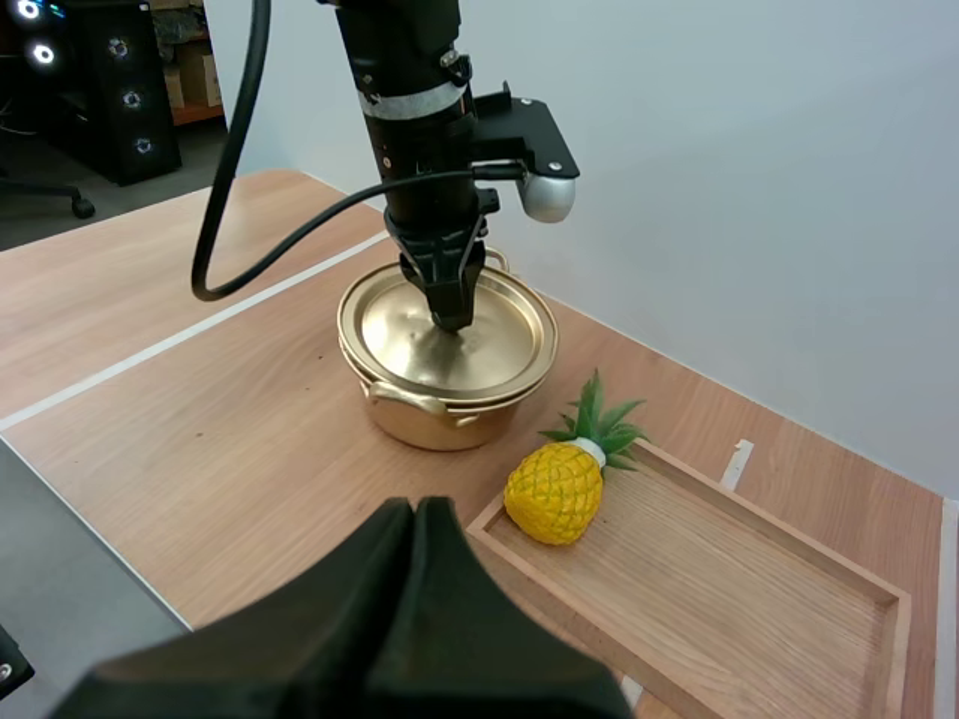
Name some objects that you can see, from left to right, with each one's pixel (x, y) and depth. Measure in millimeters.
1. cardboard box: [171, 75], 2135 mm
2. cardboard box: [198, 75], 2181 mm
3. yellow toy pineapple: [555, 493], 360 mm
4. wooden tray: [717, 605], 378 mm

